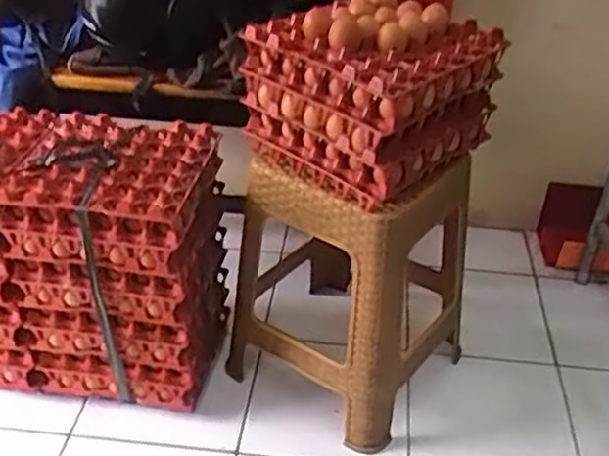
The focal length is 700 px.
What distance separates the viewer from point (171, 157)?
121.4 cm

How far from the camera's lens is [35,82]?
1.476 m

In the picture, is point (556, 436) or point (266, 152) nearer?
point (266, 152)

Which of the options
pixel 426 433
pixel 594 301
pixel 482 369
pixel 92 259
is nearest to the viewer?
pixel 92 259

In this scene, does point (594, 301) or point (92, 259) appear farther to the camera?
point (594, 301)

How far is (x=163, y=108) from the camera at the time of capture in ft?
4.793

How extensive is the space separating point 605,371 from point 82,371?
41.28 inches

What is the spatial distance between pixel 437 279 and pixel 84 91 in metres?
0.822

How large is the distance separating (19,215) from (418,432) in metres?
0.789

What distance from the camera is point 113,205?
106.7 cm

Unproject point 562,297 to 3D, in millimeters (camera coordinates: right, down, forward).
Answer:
(616, 168, 1661)

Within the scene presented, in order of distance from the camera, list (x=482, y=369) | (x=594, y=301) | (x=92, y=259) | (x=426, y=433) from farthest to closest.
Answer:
(x=594, y=301) > (x=482, y=369) > (x=426, y=433) > (x=92, y=259)

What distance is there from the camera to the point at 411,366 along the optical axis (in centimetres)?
126.6

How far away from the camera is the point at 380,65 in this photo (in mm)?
997

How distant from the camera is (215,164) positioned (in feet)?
4.155

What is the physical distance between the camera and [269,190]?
1.140m

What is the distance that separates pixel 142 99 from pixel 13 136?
300 mm

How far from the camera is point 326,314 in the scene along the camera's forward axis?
154.8 centimetres

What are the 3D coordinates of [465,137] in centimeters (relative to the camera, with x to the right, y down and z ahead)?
(25.0, -13.9, 110.2)

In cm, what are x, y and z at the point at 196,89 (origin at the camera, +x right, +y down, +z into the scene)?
(-21.6, -27.4, 142.6)

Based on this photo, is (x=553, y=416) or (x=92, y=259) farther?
(x=553, y=416)

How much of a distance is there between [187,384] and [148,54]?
0.663m

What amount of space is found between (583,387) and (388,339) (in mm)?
504
